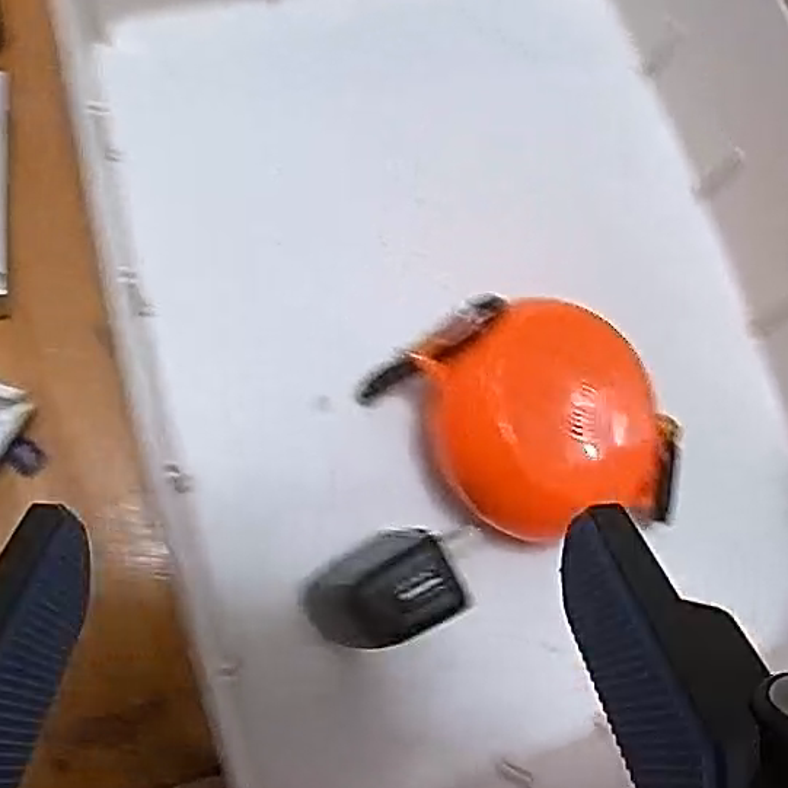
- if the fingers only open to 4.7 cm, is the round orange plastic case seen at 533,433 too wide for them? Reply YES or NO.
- YES
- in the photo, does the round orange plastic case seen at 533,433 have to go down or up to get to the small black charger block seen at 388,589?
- Down
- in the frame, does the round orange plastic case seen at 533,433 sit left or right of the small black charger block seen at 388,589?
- Right
